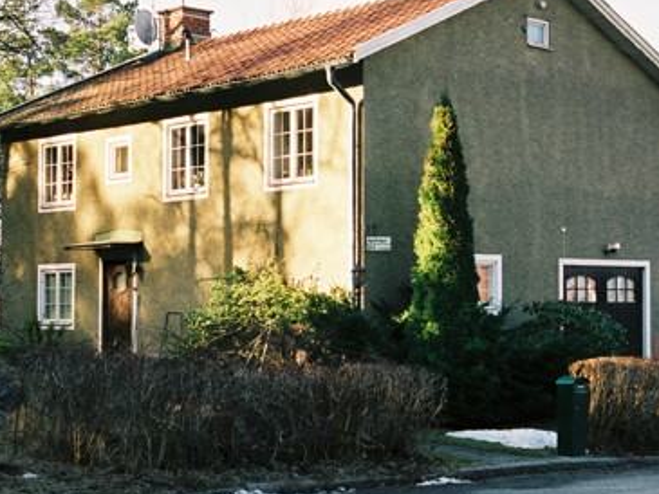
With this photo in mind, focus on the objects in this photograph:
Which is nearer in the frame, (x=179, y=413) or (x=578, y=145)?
(x=179, y=413)

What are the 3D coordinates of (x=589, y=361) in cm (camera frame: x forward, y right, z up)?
(1671, 332, -147)

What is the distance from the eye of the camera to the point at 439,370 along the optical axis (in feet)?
62.4

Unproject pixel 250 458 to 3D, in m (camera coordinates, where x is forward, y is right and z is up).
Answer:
(13.34, -0.80, -2.15)

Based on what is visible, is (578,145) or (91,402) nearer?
(91,402)

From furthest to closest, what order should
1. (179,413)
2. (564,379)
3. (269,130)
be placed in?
(269,130), (564,379), (179,413)

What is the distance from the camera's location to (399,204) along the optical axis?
21449 mm

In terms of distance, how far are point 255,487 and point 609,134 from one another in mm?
14571

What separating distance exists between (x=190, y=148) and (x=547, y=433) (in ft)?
31.2

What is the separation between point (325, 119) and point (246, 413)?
9.17 metres

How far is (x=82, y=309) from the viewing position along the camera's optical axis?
87.4ft

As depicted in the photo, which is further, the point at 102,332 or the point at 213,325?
the point at 102,332

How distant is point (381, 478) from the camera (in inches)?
522

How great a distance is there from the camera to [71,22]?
5631 centimetres

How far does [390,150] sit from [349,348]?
374 centimetres

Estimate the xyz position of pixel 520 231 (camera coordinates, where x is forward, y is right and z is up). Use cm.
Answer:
(2311, 338, 27)

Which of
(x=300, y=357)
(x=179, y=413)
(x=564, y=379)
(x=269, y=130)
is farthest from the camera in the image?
(x=269, y=130)

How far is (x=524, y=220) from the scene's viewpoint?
2320cm

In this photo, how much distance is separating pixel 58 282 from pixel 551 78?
11.0m

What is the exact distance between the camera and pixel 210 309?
71.6ft

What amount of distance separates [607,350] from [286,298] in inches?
204

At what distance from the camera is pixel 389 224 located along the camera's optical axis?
21.3 metres

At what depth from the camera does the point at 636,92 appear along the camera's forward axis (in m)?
25.5
